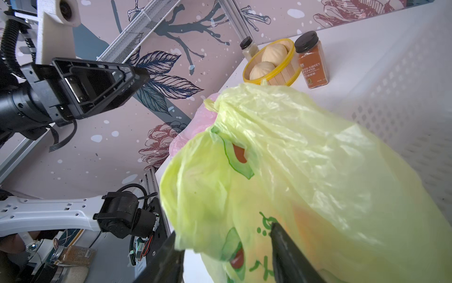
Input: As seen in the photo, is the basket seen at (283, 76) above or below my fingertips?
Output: Above.
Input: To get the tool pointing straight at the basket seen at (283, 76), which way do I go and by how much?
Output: 146 mm right / 41 mm up.
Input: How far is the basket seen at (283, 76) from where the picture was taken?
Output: Around 420 mm.
